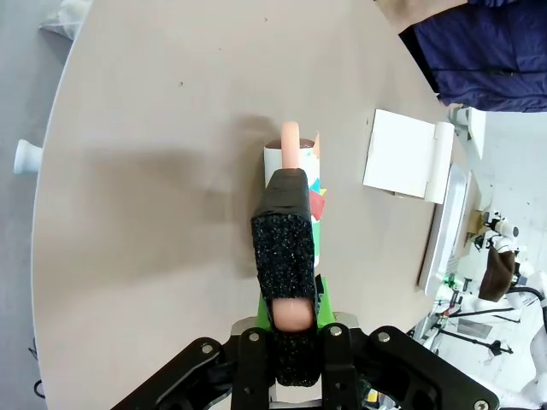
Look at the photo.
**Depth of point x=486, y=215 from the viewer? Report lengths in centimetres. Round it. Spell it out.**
two hundred twenty-five centimetres

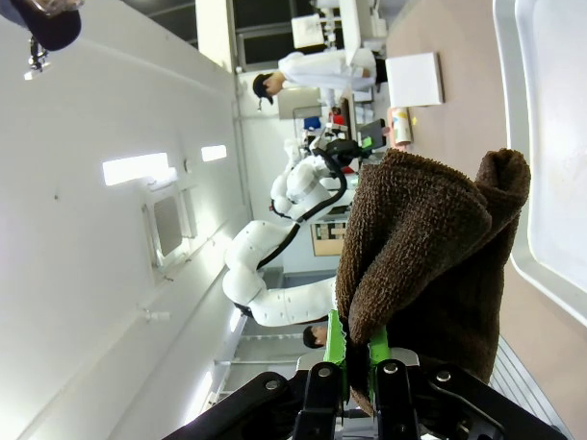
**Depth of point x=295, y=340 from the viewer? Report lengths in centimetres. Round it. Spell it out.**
four hundred seventy-one centimetres

